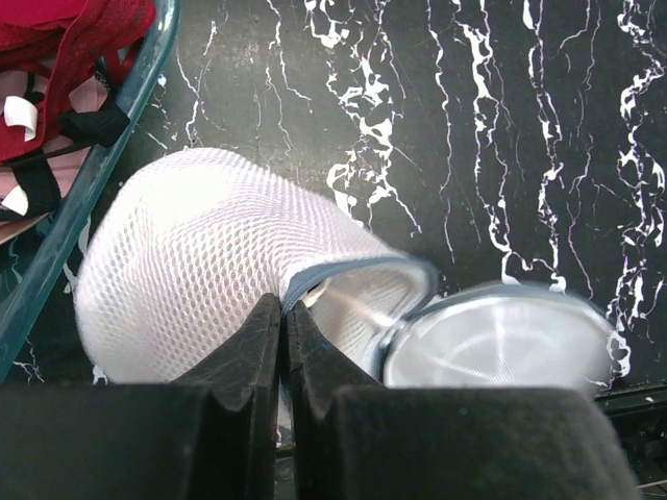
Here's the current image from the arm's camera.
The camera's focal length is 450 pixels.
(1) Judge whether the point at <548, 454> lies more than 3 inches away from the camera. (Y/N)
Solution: N.
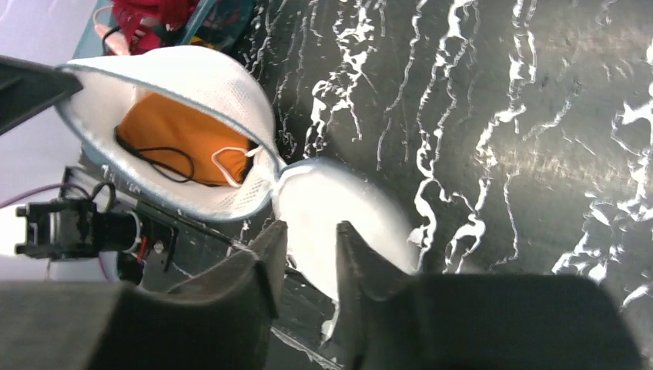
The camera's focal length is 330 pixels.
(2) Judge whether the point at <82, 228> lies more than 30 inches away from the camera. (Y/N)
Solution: N.
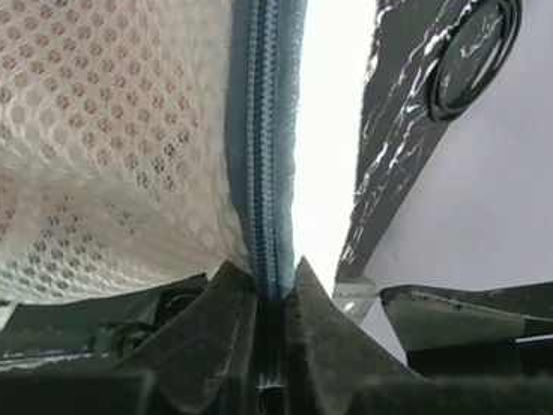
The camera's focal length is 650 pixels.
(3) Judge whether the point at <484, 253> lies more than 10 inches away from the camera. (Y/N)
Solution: Y.
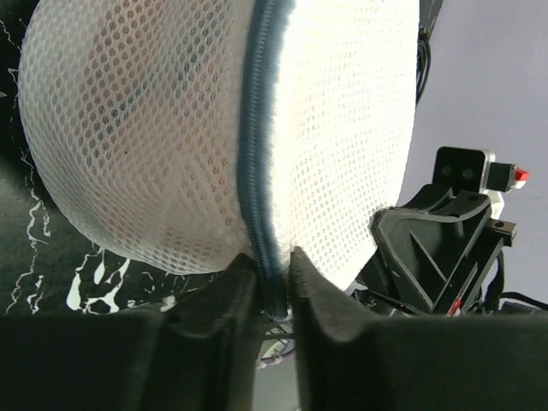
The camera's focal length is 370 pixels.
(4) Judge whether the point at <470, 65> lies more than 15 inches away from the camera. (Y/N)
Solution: Y.
